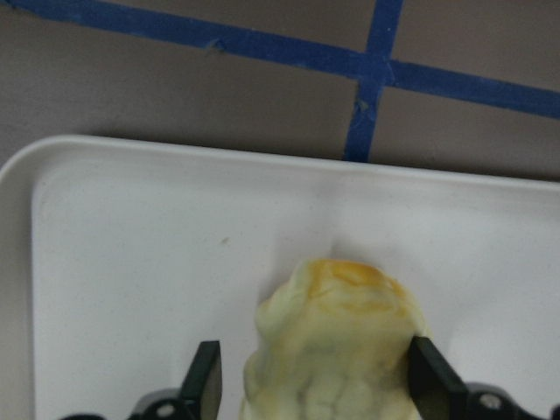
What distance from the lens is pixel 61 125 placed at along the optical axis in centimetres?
15.9

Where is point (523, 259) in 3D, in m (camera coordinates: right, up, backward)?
(0.099, -0.022, -0.168)

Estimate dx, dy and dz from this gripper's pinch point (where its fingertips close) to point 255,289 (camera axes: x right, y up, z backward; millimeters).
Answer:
(-23, 26, -10)

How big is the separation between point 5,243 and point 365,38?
164 mm

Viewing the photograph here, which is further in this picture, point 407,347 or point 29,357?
point 29,357

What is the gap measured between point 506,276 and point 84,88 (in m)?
0.19

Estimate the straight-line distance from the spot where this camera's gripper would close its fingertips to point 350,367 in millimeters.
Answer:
28

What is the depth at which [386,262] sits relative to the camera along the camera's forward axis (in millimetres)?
168

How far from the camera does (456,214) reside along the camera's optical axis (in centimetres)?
16.4

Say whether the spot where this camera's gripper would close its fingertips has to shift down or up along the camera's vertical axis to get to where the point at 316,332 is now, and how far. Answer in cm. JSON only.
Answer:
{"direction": "up", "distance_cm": 1.9}

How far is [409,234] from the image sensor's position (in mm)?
166

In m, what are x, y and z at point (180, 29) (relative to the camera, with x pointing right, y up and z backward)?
(-0.039, 0.067, -0.152)

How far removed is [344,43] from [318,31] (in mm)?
11

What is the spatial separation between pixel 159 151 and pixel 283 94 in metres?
0.05

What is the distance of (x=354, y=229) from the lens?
165mm

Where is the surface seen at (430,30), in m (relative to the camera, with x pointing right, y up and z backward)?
(0.055, 0.067, -0.153)

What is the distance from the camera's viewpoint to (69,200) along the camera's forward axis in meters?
0.16

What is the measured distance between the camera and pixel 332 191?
0.16 meters

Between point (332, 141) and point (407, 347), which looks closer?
point (407, 347)

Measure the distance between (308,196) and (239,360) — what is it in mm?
77

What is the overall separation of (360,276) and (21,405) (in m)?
0.16

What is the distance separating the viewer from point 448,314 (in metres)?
0.17

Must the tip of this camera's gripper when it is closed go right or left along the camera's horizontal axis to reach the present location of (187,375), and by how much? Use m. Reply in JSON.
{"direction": "left", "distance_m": 0.041}

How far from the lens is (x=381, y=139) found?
0.526 ft
